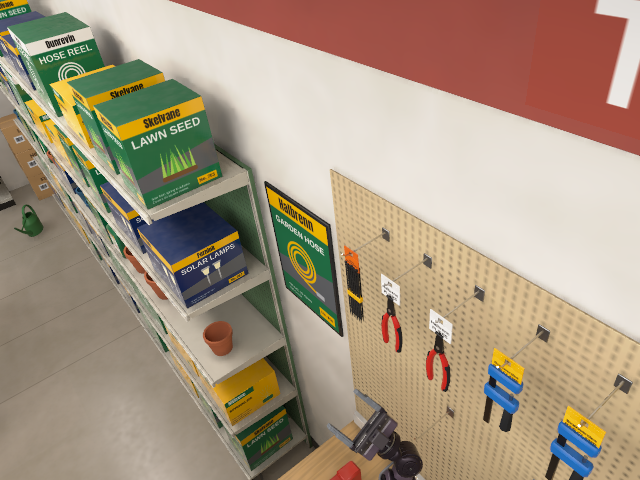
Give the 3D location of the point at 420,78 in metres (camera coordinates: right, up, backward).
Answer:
(0.203, 0.327, -1.043)

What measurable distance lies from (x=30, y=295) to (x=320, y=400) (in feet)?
10.724

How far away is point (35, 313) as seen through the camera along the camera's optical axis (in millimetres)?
4427

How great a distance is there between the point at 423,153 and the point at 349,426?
5.011ft

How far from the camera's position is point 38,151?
4489 mm

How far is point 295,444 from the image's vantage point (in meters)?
3.064

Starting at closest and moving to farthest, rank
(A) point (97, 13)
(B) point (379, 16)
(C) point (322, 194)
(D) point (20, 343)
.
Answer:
1. (B) point (379, 16)
2. (C) point (322, 194)
3. (A) point (97, 13)
4. (D) point (20, 343)

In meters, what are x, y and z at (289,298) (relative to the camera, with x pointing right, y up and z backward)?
(-0.137, -0.264, -2.324)

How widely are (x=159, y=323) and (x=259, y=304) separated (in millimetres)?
933

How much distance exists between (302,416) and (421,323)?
172.3cm

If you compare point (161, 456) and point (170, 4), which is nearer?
point (170, 4)

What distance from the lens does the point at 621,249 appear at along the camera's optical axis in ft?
2.852

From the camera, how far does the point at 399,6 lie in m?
1.000

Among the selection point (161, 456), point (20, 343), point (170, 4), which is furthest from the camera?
point (20, 343)

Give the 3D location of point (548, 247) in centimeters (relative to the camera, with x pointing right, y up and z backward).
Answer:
(44.0, -1.4, -99.3)

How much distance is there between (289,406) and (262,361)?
56.1 cm

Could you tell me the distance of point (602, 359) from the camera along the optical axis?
100.3 centimetres

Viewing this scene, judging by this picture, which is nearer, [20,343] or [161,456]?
[161,456]

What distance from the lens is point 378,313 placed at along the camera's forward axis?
167.4 cm

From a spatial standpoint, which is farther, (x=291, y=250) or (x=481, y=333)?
(x=291, y=250)

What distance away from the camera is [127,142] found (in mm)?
1655

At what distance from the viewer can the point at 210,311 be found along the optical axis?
273.1cm

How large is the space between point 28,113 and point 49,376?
6.416 ft
